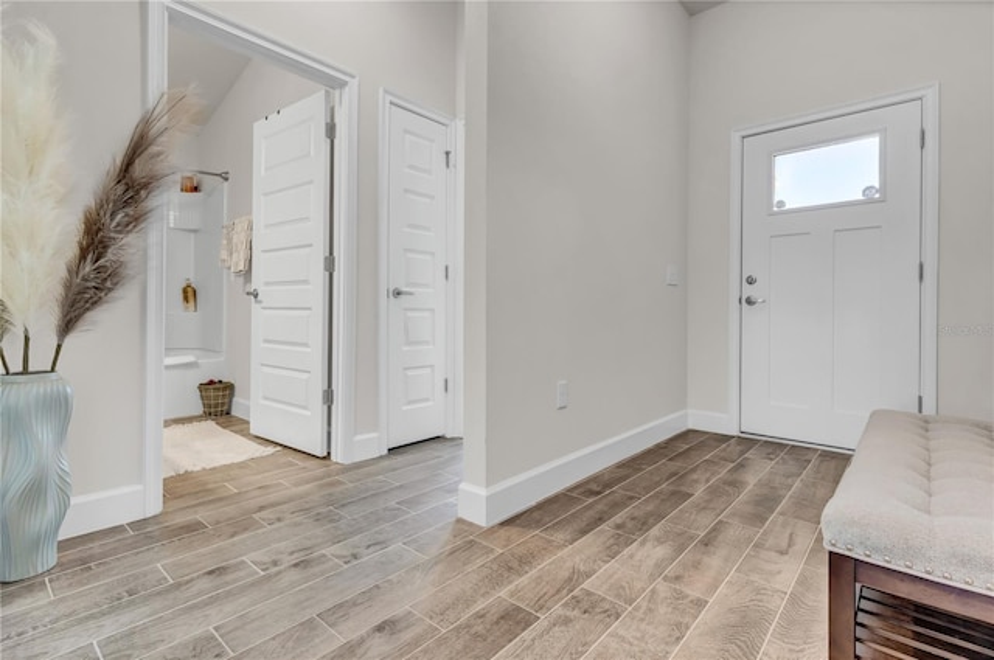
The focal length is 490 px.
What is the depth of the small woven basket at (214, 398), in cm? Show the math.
Edges: (215, 380), (215, 417)
True size ≈ 29.1 cm
Size in the image = 417 − 380 = 37 px
Distance = focal length × true size ÷ size in the image = 490 × 29.1 ÷ 37 = 385.4 cm
